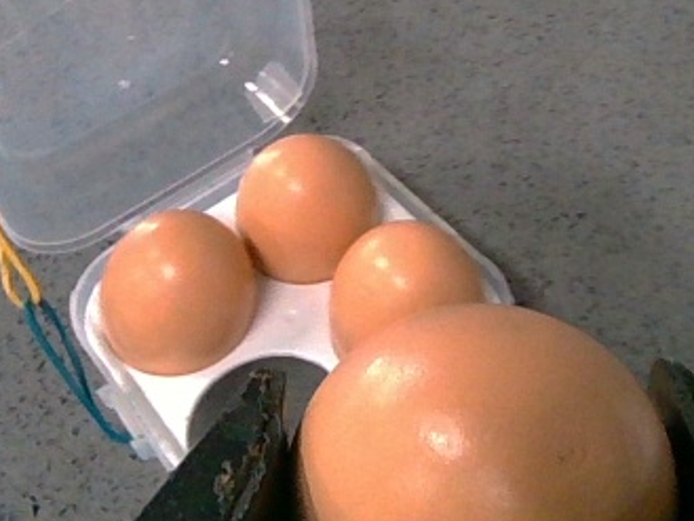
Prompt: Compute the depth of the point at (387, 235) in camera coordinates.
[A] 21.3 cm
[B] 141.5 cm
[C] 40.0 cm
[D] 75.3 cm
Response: A

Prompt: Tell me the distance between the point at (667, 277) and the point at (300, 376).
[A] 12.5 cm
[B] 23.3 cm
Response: A

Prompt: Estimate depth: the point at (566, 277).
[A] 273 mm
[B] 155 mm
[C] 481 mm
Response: A

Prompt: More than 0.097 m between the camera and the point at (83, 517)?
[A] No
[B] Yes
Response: B

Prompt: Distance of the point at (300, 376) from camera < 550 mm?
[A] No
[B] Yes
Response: B

